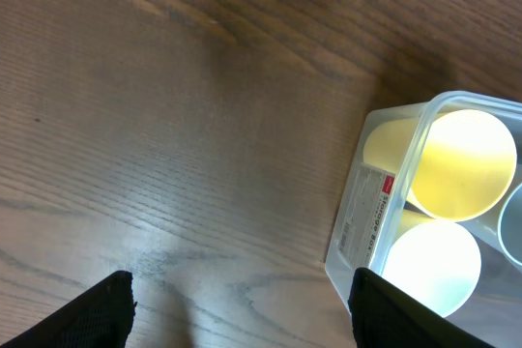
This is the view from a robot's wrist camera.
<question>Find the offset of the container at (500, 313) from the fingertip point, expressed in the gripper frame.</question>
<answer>Move the gripper 29.2 cm right, 21.6 cm down and 17.0 cm forward.</answer>
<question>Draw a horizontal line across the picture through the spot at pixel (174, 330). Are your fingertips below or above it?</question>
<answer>In the picture, the fingertips are above the spot at pixel (174, 330).</answer>
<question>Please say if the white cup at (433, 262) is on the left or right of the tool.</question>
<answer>Should be right.</answer>
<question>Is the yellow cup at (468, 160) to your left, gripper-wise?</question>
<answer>no</answer>
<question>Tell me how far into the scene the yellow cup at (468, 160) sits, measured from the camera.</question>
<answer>I'd estimate 22.9 cm.</answer>
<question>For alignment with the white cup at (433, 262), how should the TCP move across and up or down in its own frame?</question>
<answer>The in-plane displacement from the gripper axis to the white cup at (433, 262) amounts to 14.1 cm right and 8.0 cm down.</answer>
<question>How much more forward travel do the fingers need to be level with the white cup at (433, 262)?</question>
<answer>I'd say 10.0 cm.</answer>
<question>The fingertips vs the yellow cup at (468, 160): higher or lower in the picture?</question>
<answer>In the picture, the fingertips appear lower than the yellow cup at (468, 160).</answer>
